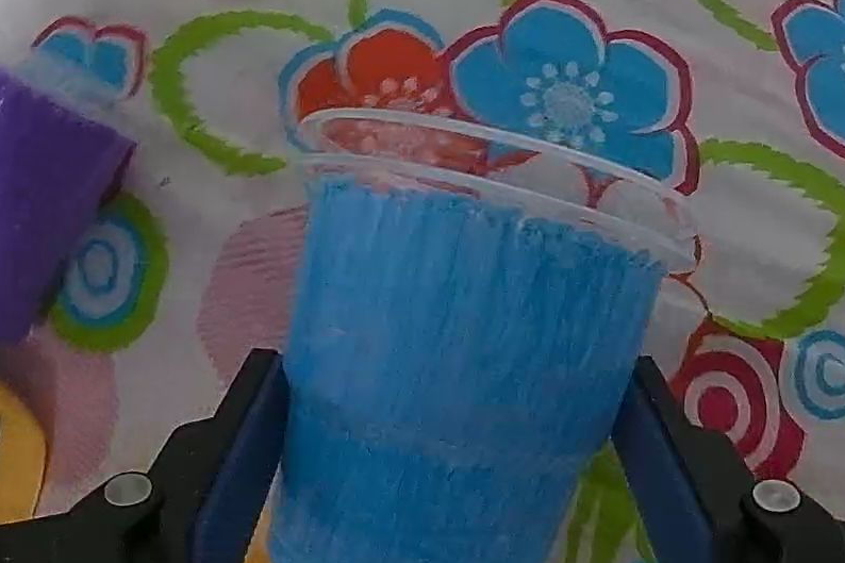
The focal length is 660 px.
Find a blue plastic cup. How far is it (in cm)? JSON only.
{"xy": [478, 279], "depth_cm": 8.9}
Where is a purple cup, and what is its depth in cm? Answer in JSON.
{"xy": [11, 174], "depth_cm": 13.7}
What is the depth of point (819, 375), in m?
0.16
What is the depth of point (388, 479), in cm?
9.1
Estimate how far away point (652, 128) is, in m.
0.19
